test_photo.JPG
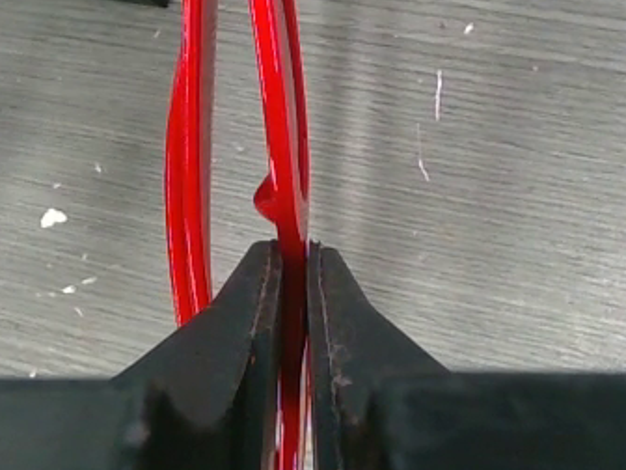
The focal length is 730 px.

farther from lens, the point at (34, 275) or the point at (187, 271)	point at (34, 275)
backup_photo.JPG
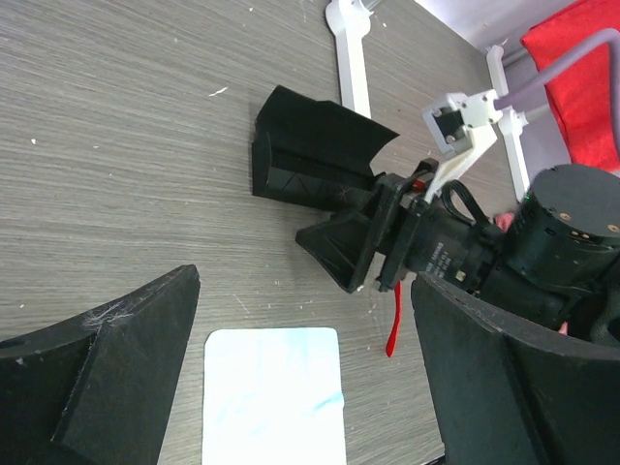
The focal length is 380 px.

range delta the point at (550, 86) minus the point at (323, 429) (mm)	353
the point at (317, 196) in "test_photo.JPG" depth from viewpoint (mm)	263
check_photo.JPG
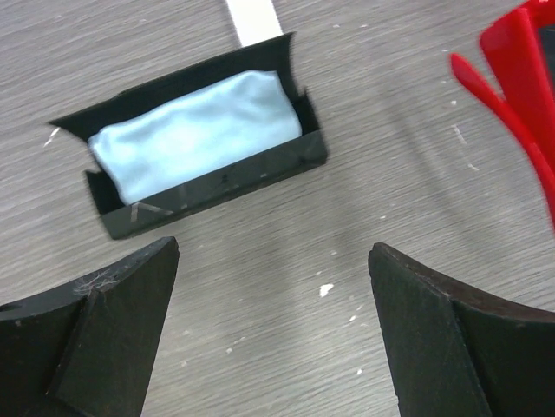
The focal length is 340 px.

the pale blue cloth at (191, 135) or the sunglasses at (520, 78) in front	sunglasses
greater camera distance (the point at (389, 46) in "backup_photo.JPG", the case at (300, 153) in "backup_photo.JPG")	point at (389, 46) in "backup_photo.JPG"
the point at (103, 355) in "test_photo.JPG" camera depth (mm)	285
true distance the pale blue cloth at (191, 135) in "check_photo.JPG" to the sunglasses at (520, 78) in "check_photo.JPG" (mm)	192
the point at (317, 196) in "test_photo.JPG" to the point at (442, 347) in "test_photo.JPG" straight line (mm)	69
